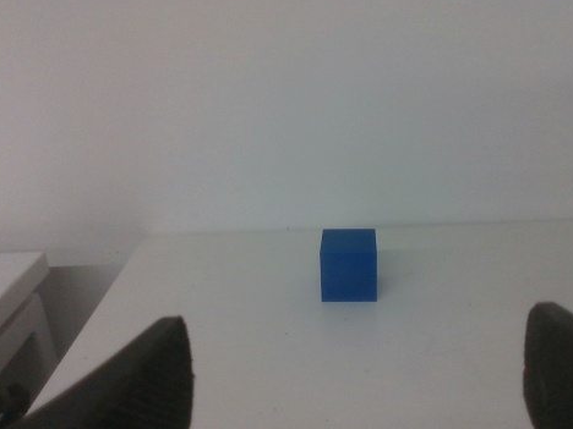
does the blue cube @ <349, 264> fall within 260 millimetres of gripper tips
True or false?
Answer: false
